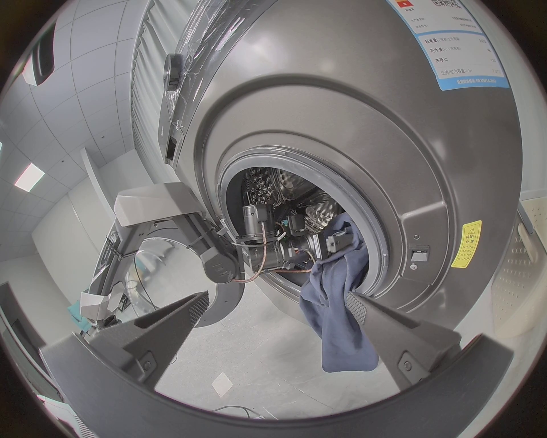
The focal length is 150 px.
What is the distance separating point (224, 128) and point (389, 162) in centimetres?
18.8

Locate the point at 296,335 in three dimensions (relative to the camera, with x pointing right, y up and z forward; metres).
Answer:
(0.091, -0.475, 0.499)

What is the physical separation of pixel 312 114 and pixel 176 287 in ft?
1.740

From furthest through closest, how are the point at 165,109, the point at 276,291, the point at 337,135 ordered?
1. the point at 276,291
2. the point at 165,109
3. the point at 337,135

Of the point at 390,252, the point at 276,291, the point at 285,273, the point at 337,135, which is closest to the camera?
the point at 337,135

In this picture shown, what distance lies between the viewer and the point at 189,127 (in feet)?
0.643

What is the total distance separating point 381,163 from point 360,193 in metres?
0.033

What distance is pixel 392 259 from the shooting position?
0.432 ft

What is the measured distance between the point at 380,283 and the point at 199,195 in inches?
15.93

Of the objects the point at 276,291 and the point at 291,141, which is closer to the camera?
the point at 291,141

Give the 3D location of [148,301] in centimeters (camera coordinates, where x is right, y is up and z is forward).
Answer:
(-42.4, -28.2, 36.1)

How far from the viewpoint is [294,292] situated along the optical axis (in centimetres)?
36.3

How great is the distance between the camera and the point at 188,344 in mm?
640

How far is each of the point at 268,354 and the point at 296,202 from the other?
2.104 ft

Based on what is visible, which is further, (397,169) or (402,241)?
(402,241)

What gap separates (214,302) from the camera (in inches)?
16.11

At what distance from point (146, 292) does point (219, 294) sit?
10.08 inches

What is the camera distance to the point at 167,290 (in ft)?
1.236

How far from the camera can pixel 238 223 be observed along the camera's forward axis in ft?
1.128

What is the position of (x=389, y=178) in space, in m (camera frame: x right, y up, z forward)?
(0.092, 0.032, 0.098)

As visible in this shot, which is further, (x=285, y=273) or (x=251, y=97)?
(x=285, y=273)

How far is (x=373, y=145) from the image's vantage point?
0.090 m

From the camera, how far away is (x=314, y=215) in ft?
1.812
